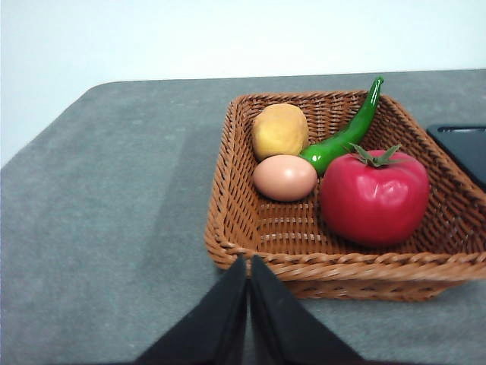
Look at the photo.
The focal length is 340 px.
Operator: How far forward until the jaws are level with the brown wicker basket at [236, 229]?
Robot: Estimated 12.2 cm.
Operator: Determine how far the end effector tips are from the glossy red tomato.
Robot: It measures 14.3 cm.
Operator: How far forward until the jaws are level with the pale egg?
Robot: 18.4 cm from the fingertips.
Operator: In this image, how far are the gripper's fingertips from the green pepper?
Robot: 28.6 cm.
